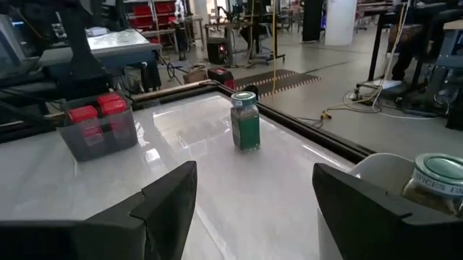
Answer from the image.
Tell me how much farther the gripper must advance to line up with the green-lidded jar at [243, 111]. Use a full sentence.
The along-axis distance from the fingertips to the green-lidded jar at [243, 111] works out to 31.7 centimetres.
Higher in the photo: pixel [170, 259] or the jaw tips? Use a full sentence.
The jaw tips are higher in the photo.
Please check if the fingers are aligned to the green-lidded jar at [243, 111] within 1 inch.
No
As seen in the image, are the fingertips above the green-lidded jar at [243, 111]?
No.
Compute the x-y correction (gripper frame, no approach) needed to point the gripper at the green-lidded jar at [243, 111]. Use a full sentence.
The in-plane displacement from the gripper axis to the green-lidded jar at [243, 111] amounts to 0.5 centimetres to the right and 6.0 centimetres down.
